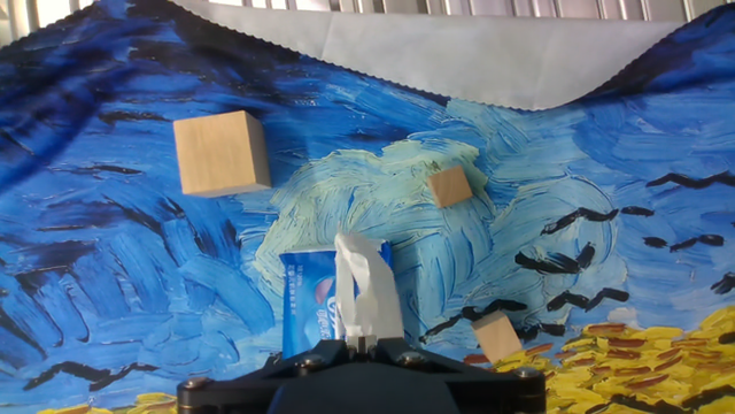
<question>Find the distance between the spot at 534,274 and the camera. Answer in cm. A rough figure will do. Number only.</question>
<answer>46</answer>
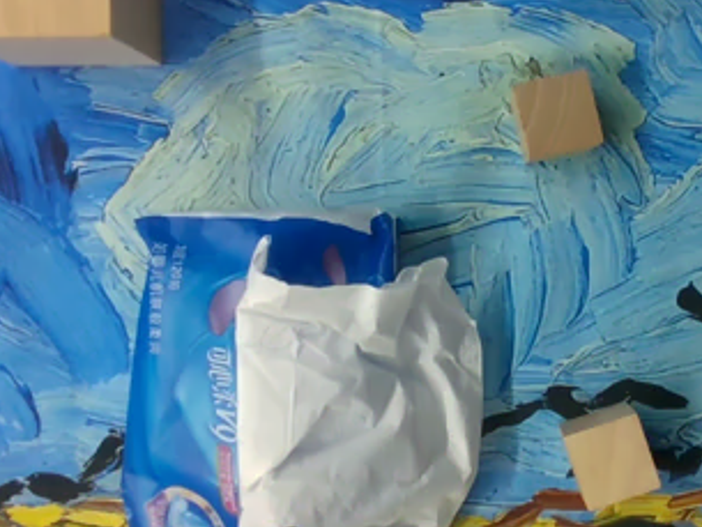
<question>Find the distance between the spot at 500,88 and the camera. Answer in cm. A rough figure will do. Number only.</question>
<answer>41</answer>
